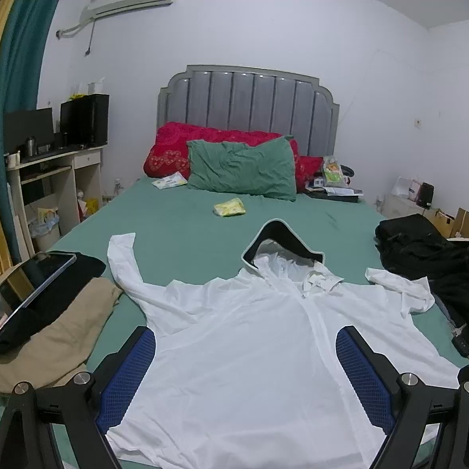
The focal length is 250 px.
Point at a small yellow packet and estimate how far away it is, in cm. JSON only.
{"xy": [229, 208], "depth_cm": 94.3}
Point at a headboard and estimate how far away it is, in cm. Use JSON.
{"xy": [249, 103], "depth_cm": 161.0}
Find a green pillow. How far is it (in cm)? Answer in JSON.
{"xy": [241, 167], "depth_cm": 123.8}
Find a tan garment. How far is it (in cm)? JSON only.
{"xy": [64, 337], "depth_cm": 29.1}
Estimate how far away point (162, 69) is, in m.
1.42
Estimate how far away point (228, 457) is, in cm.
20.8
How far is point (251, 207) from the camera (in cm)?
105.3
